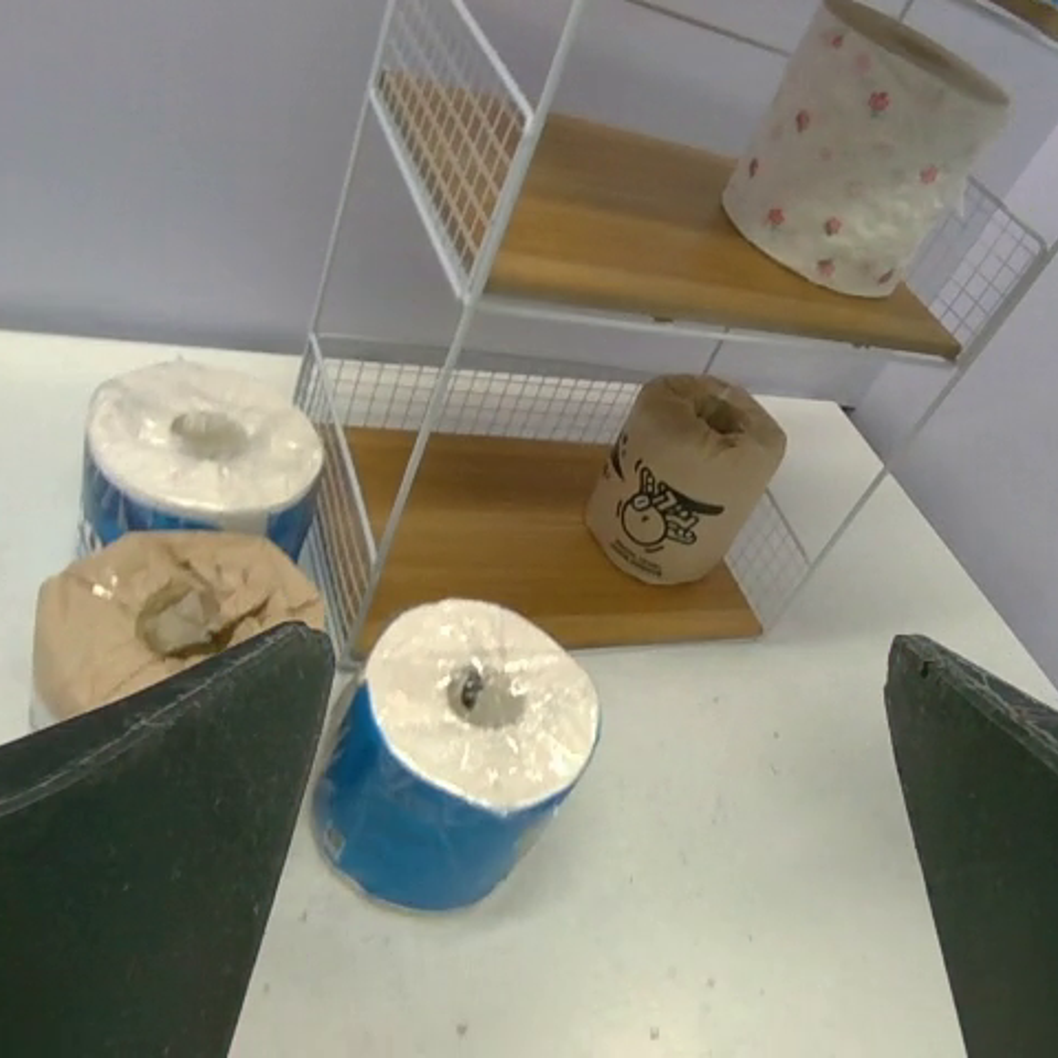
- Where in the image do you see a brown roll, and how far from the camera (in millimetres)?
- 173,622, 378 millimetres
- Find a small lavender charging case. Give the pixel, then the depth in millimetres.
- There isn't a small lavender charging case in this view.
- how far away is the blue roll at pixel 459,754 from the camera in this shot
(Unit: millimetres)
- ~397 millimetres
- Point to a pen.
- I can't spot any pen.
